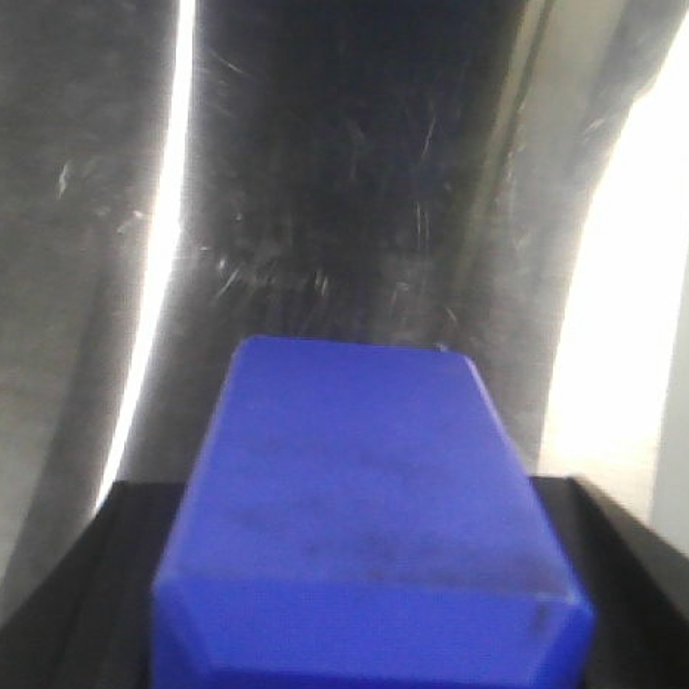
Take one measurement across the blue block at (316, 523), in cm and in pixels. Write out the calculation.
Physical span ~ 3.9 cm
Edges: (176, 523), (547, 523)
Apparent span = 547 - 176 = 371 px
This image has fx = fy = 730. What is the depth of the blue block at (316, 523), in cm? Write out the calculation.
Depth = focal length * physical span / apparent span = 730 * 3.9 / 371 = 7.7 cm
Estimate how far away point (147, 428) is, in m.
0.245
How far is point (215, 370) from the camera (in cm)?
24.9
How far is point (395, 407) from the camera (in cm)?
10.1
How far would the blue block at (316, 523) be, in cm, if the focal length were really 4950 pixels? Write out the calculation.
Depth = focal length * physical span / apparent span = 4950 * 3.9 / 371 = 52.0 cm
